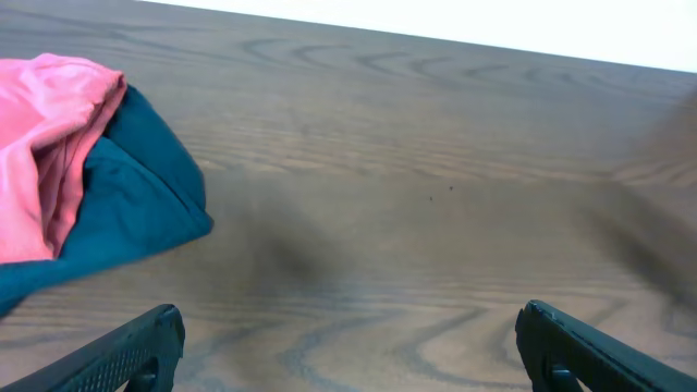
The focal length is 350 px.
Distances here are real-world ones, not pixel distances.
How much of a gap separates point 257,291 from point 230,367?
0.071 m

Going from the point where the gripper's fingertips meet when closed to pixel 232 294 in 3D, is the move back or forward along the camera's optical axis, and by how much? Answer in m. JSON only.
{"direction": "forward", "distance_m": 0.246}

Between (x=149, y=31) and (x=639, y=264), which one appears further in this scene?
(x=149, y=31)

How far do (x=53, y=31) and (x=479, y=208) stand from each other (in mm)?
646

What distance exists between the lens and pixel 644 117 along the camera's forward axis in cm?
67.9

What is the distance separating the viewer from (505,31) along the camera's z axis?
2.311 ft

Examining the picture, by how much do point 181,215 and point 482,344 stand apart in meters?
0.327

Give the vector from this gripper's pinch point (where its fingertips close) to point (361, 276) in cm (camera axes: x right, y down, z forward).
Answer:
(1.1, 5.1, 28.3)

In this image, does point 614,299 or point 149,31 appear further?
point 149,31

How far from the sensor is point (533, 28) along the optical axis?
0.708 metres

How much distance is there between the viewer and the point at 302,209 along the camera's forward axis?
0.411m

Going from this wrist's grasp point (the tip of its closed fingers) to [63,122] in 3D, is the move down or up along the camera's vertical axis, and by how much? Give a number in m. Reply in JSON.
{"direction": "up", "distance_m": 0.097}

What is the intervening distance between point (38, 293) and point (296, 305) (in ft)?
0.742

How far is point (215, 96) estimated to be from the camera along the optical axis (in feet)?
1.595

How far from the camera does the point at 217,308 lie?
33.1 centimetres

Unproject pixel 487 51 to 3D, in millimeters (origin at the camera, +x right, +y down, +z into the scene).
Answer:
(271, -289, 701)

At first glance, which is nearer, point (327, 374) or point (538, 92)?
point (327, 374)

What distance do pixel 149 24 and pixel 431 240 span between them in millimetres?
538

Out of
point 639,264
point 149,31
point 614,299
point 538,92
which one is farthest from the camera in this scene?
point 538,92

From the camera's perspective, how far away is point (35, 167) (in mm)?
258

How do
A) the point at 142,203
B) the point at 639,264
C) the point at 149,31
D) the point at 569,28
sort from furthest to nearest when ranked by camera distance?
the point at 569,28 → the point at 149,31 → the point at 639,264 → the point at 142,203

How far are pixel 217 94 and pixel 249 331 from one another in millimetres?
327

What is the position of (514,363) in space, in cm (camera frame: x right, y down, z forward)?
(16.6, 17.0, 35.7)

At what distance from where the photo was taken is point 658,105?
717 millimetres

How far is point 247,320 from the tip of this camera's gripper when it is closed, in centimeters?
26.7

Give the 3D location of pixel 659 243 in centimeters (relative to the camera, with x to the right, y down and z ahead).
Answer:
(43.5, 6.6, 49.4)

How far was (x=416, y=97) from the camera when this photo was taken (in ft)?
1.874
